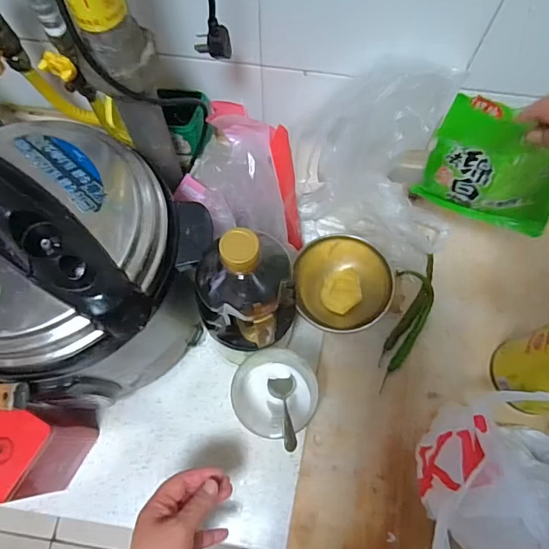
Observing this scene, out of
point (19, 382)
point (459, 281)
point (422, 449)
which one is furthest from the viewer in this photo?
point (459, 281)

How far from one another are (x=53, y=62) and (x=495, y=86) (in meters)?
0.519

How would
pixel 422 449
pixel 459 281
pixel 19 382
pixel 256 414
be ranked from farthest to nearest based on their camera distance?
pixel 459 281
pixel 256 414
pixel 422 449
pixel 19 382

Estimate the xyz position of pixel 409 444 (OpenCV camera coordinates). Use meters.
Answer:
(0.171, 0.215, 0.556)

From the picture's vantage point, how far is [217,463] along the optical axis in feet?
1.898

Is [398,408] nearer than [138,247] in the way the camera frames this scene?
No

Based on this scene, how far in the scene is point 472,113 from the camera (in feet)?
1.317

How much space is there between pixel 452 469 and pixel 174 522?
0.286 metres

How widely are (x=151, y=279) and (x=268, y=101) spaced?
13.54 inches

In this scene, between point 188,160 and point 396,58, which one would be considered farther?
point 188,160

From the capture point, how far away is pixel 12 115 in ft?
2.358

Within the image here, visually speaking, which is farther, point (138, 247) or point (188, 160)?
point (188, 160)

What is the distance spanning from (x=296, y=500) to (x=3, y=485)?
32.3 cm

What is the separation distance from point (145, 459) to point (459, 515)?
1.248 ft

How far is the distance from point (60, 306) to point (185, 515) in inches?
8.67

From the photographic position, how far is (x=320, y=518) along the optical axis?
52.9 centimetres

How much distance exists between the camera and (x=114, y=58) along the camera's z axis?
419mm

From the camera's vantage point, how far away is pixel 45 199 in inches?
15.32

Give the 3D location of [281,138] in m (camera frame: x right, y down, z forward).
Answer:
(0.009, -0.165, 0.534)

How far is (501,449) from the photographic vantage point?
0.434 meters

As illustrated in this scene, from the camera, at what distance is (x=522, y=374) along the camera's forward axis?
1.688ft

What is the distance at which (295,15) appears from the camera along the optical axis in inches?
19.56

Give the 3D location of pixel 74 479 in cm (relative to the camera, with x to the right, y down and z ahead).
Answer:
(-25.8, 26.4, 56.3)
